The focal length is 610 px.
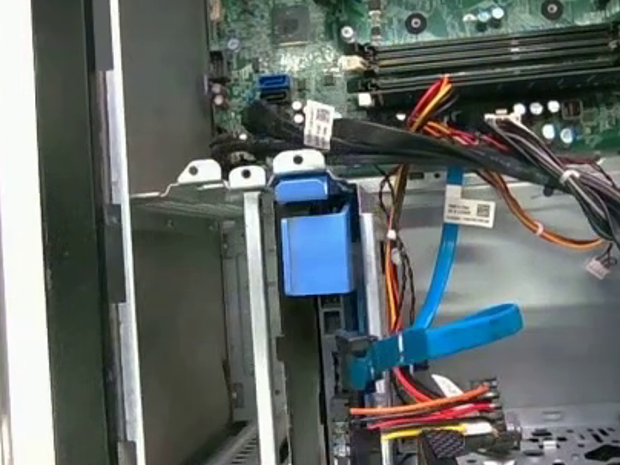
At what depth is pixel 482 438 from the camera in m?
0.206

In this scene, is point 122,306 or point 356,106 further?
point 356,106

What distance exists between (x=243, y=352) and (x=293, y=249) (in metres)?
0.176

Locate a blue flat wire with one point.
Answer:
(432, 338)

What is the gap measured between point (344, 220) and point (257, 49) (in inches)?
7.35

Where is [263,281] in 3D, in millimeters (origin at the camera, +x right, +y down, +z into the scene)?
(-15, 16, 208)

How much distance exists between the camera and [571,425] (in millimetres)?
323

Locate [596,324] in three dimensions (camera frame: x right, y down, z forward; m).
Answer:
(0.161, 0.052, 0.330)

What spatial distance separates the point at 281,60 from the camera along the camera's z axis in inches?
13.76

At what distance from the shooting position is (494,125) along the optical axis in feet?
0.934

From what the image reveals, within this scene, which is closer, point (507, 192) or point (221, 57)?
point (507, 192)

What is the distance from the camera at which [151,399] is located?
245 mm

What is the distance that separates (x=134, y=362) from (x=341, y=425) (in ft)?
0.232

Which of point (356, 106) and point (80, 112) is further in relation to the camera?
point (356, 106)

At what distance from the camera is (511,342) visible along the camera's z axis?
339mm

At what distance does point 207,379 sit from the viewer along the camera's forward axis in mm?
321

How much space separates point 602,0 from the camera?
0.316 metres

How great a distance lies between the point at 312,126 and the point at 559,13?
0.161 meters
